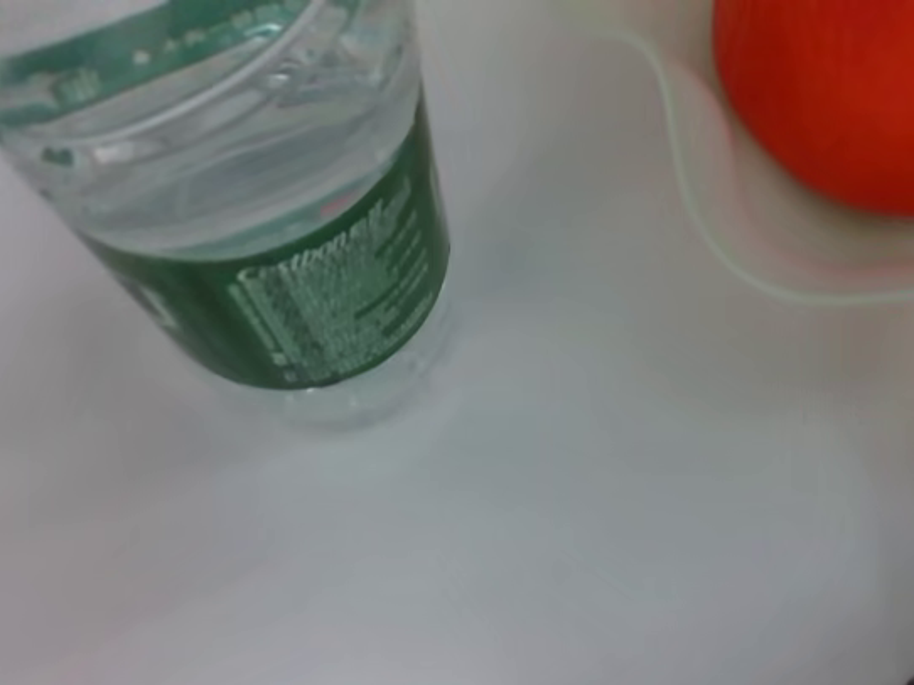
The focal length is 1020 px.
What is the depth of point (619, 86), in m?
0.252
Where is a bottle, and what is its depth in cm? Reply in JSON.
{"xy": [268, 188], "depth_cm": 13.8}
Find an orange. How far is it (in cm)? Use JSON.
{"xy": [899, 93], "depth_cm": 20.1}
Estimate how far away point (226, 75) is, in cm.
12.2
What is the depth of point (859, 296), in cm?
23.6
